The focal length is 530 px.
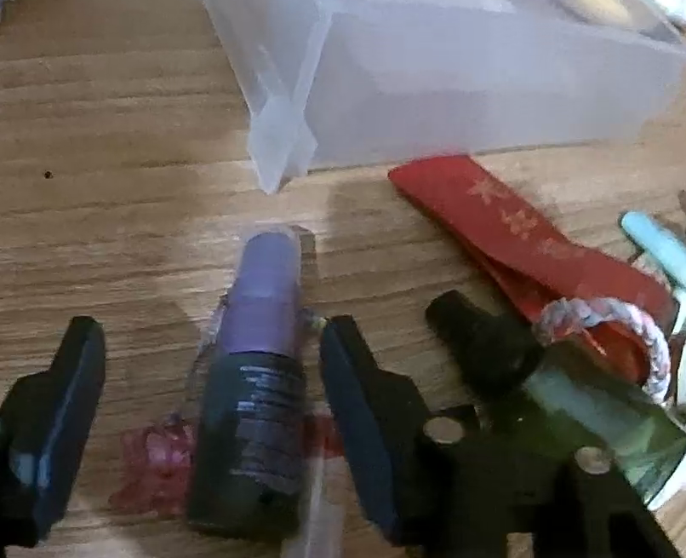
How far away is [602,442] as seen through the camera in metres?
0.119

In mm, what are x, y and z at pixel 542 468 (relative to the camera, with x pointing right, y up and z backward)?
(36, -33, -82)

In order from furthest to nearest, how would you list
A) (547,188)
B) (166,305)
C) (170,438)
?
(547,188) → (166,305) → (170,438)

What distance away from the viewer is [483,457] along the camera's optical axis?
77 millimetres

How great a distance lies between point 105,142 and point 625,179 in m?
0.269

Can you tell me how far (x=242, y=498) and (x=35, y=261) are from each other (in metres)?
0.098

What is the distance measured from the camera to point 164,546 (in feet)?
0.378

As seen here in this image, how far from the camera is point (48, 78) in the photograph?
0.180m

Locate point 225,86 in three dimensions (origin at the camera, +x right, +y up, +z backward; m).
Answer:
(-0.048, 0.081, -0.207)

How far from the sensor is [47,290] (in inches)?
5.43

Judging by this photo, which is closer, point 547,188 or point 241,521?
point 241,521

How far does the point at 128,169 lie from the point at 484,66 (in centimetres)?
13.3

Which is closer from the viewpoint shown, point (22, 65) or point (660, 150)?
point (22, 65)

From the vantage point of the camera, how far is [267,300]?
13.8 cm

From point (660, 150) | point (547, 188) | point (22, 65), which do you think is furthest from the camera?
point (660, 150)

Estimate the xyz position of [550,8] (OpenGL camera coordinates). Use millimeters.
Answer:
(165, 187, -330)

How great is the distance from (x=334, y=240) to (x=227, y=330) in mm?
63

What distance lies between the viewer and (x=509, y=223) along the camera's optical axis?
19.7 cm

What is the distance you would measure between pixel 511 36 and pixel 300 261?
107mm

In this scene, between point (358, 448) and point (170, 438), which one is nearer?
point (358, 448)

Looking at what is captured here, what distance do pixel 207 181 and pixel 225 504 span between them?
11.4cm

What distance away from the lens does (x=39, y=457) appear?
6.6 centimetres

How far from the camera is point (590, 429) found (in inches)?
4.83
